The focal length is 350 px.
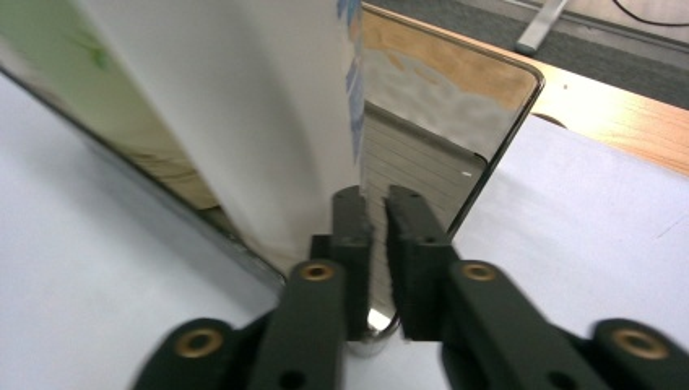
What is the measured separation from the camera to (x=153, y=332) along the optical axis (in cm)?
19.2

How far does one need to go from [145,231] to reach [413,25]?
8.04 inches

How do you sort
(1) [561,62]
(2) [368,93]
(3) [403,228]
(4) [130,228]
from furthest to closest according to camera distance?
(1) [561,62], (2) [368,93], (4) [130,228], (3) [403,228]

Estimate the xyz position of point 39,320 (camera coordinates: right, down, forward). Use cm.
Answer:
(-17.1, 7.1, 19.8)

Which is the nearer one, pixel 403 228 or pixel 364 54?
pixel 403 228

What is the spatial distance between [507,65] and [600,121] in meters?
0.147

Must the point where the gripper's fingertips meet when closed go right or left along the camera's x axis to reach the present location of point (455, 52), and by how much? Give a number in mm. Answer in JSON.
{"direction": "right", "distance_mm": 53}

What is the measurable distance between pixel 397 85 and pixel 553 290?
155 millimetres

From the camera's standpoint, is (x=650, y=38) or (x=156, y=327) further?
(x=650, y=38)

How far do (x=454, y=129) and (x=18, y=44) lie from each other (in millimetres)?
218

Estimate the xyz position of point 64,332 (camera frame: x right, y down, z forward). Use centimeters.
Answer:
(-15.5, 7.6, 19.4)

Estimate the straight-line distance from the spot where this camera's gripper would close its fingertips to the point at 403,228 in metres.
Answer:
0.031

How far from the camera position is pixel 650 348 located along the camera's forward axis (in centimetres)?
5.4

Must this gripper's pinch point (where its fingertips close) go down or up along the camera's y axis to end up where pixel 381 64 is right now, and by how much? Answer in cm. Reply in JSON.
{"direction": "up", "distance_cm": 9.2}

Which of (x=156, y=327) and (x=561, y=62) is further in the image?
(x=561, y=62)

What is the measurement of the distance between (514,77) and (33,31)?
0.666 feet

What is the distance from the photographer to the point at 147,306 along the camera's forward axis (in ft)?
0.652

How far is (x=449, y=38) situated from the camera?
0.190m

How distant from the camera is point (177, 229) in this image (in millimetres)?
222

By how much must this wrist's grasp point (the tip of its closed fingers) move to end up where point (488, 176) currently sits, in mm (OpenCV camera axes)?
(50, -14, 31)

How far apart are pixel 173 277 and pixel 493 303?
0.195m

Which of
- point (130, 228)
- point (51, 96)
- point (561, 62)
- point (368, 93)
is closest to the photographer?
point (51, 96)

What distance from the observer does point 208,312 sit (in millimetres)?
195

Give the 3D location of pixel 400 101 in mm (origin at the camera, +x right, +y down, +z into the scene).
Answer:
(39, -65, 246)

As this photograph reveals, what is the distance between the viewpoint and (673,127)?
0.871ft

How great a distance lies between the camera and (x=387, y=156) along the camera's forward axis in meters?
0.241

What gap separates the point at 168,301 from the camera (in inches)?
7.87
